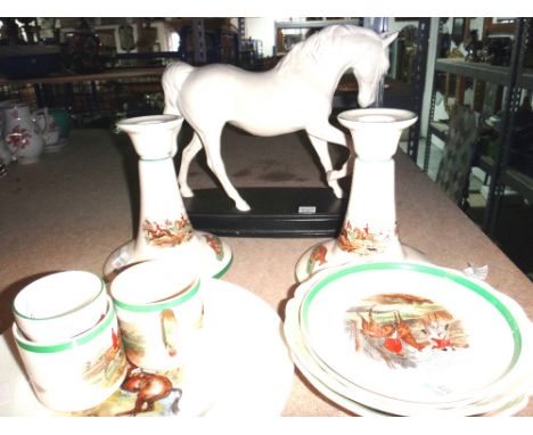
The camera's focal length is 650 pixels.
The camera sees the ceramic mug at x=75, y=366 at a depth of 46.2 cm.
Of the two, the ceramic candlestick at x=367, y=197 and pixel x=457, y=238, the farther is pixel x=457, y=238.
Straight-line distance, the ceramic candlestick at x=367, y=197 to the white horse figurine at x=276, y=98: 15.3 cm.
